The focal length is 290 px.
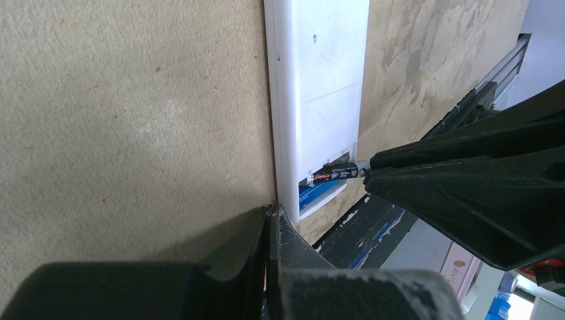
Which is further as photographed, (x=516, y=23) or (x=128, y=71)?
(x=516, y=23)

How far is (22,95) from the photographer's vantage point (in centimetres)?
7.1

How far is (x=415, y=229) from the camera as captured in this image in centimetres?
36.3

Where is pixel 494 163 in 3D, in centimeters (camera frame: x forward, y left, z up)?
(12.4, -9.1, 0.0)

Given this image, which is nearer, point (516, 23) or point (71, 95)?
point (71, 95)

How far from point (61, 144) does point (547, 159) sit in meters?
0.169

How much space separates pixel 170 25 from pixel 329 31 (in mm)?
61

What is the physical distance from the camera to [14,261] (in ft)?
0.264

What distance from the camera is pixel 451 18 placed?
249 millimetres

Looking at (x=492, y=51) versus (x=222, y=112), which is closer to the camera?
(x=222, y=112)

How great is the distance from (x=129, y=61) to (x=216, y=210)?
0.226ft

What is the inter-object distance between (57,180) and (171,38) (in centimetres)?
5.4

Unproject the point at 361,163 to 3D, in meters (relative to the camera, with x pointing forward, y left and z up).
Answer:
(0.165, -0.043, 0.000)

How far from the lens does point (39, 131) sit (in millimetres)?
75

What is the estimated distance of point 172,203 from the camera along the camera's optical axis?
0.363 ft

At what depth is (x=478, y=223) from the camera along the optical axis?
14.6cm

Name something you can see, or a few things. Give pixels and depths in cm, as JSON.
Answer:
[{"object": "dark battery", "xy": [338, 174], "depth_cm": 15.6}, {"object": "remote control", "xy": [320, 87], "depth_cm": 12.3}]

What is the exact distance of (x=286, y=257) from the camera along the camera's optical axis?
0.082 m
